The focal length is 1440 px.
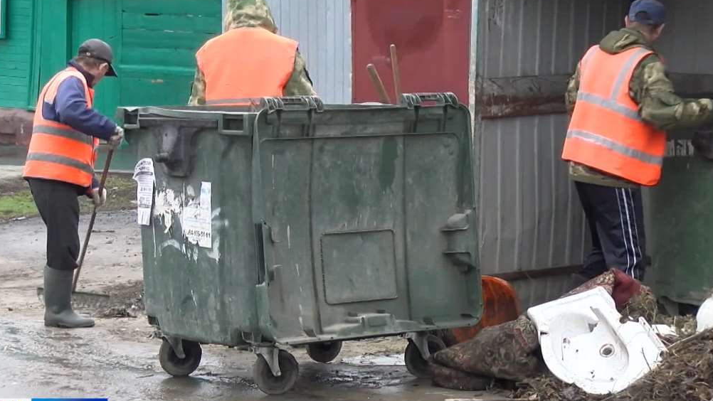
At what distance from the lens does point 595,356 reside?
590cm

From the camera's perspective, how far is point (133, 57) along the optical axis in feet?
49.4

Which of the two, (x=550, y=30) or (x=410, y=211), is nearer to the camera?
(x=410, y=211)

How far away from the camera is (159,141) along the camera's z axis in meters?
6.29

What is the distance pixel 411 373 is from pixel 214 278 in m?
1.03

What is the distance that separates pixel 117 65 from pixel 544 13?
8387 millimetres

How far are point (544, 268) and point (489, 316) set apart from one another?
0.89 metres

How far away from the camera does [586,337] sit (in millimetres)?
5958

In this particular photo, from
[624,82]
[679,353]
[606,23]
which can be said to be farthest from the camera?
[606,23]

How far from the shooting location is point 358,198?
6047mm

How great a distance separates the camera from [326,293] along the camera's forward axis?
5.96 m

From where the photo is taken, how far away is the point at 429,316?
6.18m

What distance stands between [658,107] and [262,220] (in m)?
1.96

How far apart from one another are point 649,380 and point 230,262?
68.6 inches

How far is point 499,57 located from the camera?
287 inches

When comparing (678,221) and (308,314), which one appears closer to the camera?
(308,314)

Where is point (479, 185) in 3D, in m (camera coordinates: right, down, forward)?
(0.62, -0.07, 7.23)

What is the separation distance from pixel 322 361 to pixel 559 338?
1261 millimetres

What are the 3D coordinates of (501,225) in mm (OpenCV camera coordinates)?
(739, 129, 7382)

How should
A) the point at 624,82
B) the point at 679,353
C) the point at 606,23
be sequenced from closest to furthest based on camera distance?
the point at 679,353
the point at 624,82
the point at 606,23

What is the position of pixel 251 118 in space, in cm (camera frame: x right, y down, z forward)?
(-42, -33, 581)

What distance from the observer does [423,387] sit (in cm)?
623
